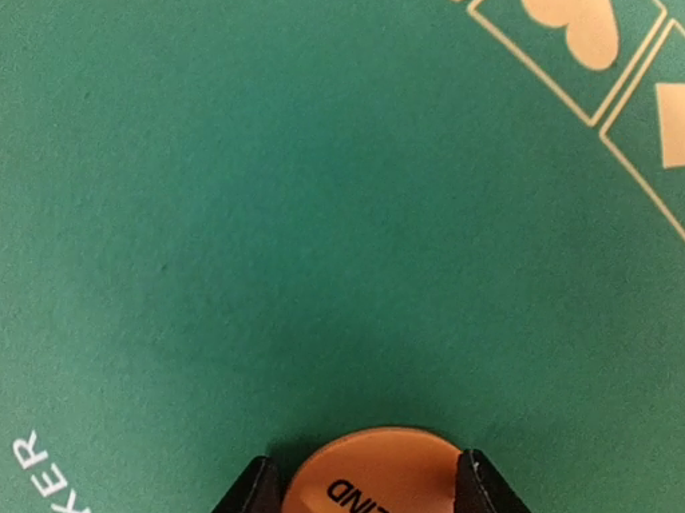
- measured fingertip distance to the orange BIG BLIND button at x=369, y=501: 6 millimetres
